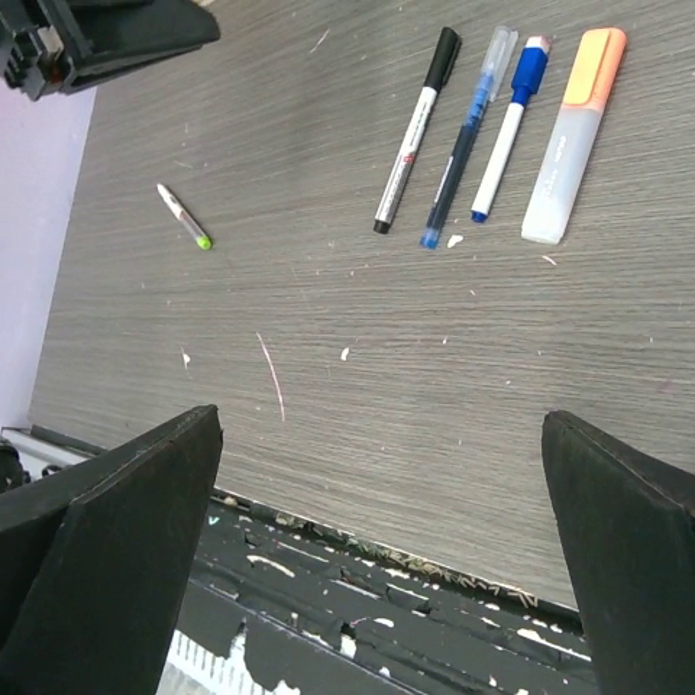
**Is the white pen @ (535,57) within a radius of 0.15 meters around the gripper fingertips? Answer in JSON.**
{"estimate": false}

